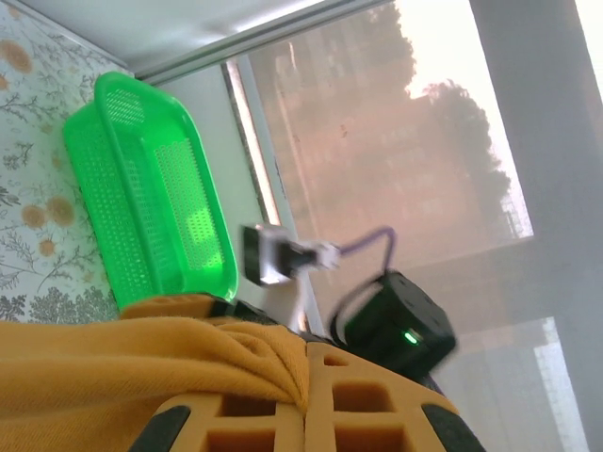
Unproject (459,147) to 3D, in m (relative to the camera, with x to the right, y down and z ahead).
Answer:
(0.317, -0.155, 0.723)

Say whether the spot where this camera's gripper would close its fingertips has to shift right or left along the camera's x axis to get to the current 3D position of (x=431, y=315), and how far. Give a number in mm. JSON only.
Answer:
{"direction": "right", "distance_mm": 96}

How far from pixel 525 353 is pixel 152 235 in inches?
29.33

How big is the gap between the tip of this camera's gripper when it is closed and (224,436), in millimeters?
37

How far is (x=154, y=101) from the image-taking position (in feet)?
1.97

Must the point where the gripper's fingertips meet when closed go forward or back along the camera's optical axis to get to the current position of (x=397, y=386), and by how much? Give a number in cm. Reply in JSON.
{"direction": "back", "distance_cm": 2.4}

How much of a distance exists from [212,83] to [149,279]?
1.753ft

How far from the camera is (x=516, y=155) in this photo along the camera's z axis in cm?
70.6

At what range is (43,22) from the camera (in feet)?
1.73

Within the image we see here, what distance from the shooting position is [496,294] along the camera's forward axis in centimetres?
73.0

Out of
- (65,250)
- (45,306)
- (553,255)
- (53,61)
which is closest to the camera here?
(45,306)

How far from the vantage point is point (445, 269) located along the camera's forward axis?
74.3cm

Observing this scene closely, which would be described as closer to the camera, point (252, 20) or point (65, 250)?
point (65, 250)

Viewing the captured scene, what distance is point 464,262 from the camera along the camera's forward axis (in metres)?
0.74

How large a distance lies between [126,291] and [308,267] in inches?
13.39

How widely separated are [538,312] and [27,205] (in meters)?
0.86

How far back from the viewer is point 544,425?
0.73 m

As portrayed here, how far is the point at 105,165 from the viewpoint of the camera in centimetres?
47.3

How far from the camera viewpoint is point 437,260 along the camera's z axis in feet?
2.44

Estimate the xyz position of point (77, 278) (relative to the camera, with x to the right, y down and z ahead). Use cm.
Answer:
(-27.9, 6.6, 46.7)

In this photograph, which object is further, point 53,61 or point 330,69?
point 330,69

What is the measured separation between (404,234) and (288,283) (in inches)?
20.93

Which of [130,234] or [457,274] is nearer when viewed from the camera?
[130,234]

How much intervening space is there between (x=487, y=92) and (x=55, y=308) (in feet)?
2.59

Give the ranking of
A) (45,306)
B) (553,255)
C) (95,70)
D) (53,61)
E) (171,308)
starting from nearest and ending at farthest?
1. (171,308)
2. (45,306)
3. (53,61)
4. (95,70)
5. (553,255)

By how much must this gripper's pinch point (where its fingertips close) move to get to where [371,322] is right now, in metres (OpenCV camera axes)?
(0.051, 0.034, 0.171)

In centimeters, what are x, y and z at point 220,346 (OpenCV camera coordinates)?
(-1.6, 2.4, 7.4)
